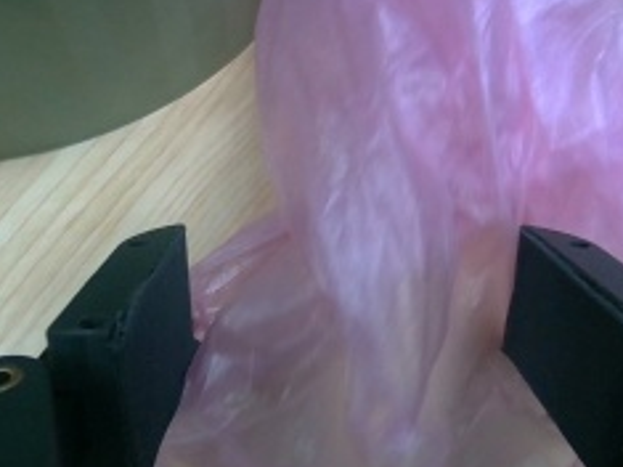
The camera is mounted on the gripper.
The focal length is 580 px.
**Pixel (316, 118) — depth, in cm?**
12.7 cm.

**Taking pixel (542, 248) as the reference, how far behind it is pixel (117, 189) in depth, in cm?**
3.1 cm.

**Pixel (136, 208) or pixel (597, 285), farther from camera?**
Pixel (136, 208).

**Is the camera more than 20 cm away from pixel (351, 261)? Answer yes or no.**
No.

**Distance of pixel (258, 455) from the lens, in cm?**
9.0 cm.

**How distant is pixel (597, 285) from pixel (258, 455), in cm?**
5.7 cm.

